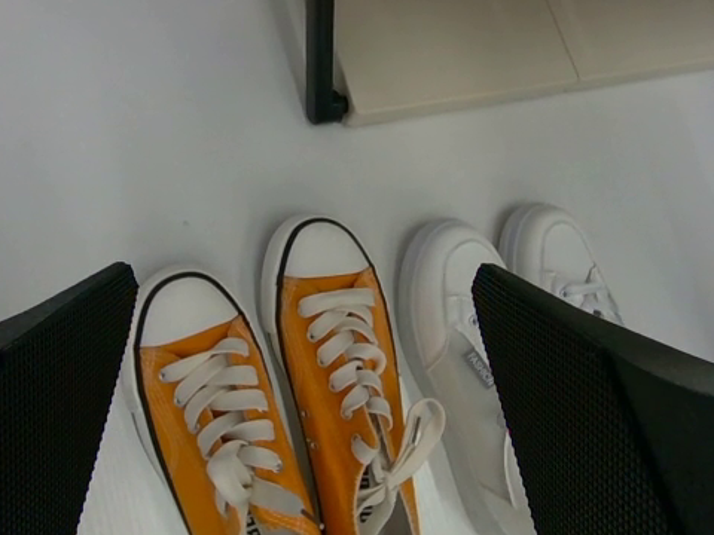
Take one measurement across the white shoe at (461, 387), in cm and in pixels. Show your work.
True size ≈ 22.7 cm
Edges: (441, 222), (480, 534)
Size in pixels = √((480 - 441)² + (534 - 222)²) = 314 px
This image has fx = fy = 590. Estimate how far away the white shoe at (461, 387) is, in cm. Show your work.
Depth = focal length × true size / size in pixels = 590 × 22.7 / 314 = 42.7 cm
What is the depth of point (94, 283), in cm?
13.1
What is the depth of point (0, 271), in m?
0.38
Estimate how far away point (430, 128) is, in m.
0.50
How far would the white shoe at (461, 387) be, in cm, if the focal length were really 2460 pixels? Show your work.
Depth = focal length × true size / size in pixels = 2460 × 22.7 / 314 = 177.8 cm
